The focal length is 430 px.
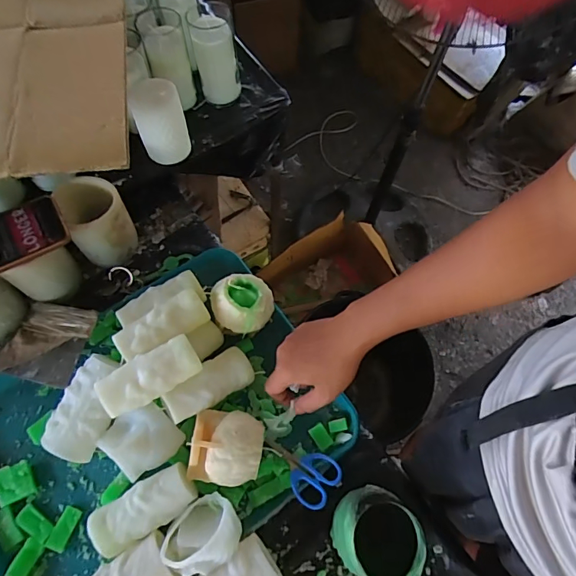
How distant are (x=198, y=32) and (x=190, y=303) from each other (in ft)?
1.27

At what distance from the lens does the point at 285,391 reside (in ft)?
1.71

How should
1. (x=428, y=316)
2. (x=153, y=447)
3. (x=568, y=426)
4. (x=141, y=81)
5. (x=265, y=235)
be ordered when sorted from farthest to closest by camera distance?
(x=265, y=235), (x=141, y=81), (x=153, y=447), (x=428, y=316), (x=568, y=426)

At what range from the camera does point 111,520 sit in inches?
18.43

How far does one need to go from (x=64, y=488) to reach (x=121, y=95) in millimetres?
481

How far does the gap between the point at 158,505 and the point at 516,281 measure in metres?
0.44

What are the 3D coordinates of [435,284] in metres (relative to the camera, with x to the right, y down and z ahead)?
(0.148, -0.004, 0.426)

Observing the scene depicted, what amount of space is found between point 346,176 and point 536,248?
3.969ft

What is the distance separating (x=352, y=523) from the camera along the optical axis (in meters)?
0.44

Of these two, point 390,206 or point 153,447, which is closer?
point 153,447

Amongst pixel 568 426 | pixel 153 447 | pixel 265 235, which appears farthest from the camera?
pixel 265 235

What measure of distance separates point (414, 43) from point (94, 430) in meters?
1.63

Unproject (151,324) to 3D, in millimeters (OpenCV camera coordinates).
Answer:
(-164, 44, 511)

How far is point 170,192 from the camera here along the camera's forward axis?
27.06 inches

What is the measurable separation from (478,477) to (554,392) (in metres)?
0.13

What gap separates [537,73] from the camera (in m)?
1.37

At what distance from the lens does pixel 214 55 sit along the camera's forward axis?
2.109ft

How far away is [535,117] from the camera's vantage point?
161.1 cm

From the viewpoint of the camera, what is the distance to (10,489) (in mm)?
506

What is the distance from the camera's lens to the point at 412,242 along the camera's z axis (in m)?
1.44

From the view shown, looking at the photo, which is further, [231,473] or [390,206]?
[390,206]

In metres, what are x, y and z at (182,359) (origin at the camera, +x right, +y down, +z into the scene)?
(-0.122, 0.083, 0.490)

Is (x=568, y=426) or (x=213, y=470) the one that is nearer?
(x=568, y=426)
